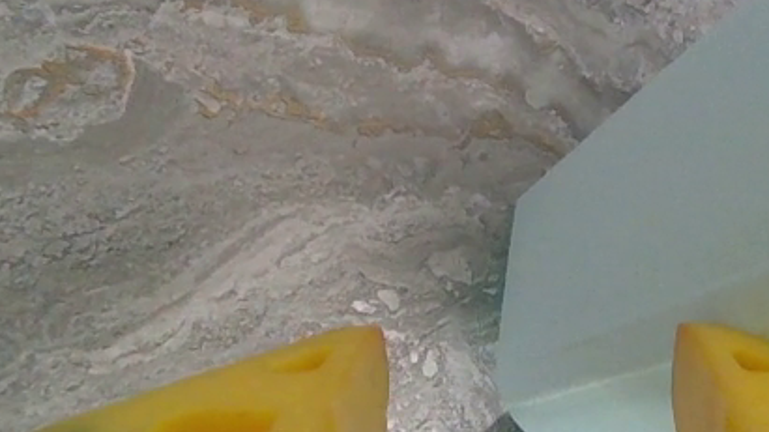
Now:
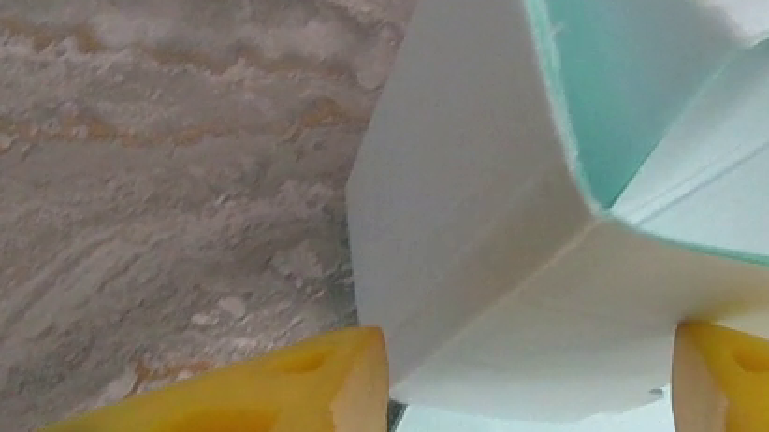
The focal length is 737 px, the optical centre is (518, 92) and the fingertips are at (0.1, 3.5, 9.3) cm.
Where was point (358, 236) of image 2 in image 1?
[522, 252]
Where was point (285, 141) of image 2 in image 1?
[454, 146]
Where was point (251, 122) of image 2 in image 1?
[428, 123]
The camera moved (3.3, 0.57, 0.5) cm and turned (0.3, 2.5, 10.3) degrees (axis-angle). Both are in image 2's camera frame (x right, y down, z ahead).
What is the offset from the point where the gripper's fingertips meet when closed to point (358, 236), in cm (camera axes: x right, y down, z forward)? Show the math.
Match in image 1: (522, 252)
Lens distortion: small
Without the rotation = (522, 252) rotated by (-0.3, -2.5, -10.3) degrees = (519, 256)
Shift in x = 519 - 358 = 161 px
Pixels from centre = 519 - 518 = 1 px
Depth = (focal length * move right - pixels from centre * move ahead) / shift = (737 * 3.3 - 1 * 0.5) / 161 = (2432.1 - 0.5) / 161 = 2431.6 / 161 = 15.1 cm
Right of the camera = (x - centre x) * depth / focal length = (358 - 518) * 15.1 / 737 = -3.3 cm
Down from the camera = (y - centre y) * depth / focal length = (236 - 92) * 15.1 / 737 = 3.0 cm
Offset = (right, down, depth) - fingertips = (-3.3, 3.0, 15.1) - (0.1, 3.5, 9.3) = (-3.4, -0.5, 5.8) cm
Is that point where the fingertips would close? no
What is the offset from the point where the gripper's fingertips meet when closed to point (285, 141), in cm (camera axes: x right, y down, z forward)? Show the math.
Match in image 1: (454, 146)
Lens distortion: small
Without the rotation = (454, 146) rotated by (-0.3, -2.5, -10.3) degrees = (433, 164)
Shift in x = 433 - 285 = 148 px
Pixels from centre = 433 - 518 = -85 px
Depth = (focal length * move right - pixels from centre * move ahead) / shift = (737 * 3.3 - (-85) * 0.5) / 148 = (2432.1 - (-42.5)) / 148 = 2474.6 / 148 = 16.7 cm
Right of the camera = (x - centre x) * depth / focal length = (285 - 518) * 16.7 / 737 = -5.3 cm
Down from the camera = (y - centre y) * depth / focal length = (141 - 92) * 16.7 / 737 = 1.1 cm
Offset = (right, down, depth) - fingertips = (-5.3, 1.1, 16.7) - (0.1, 3.5, 9.3) = (-5.4, -2.4, 7.4) cm
Is that point where the fingertips would close? no
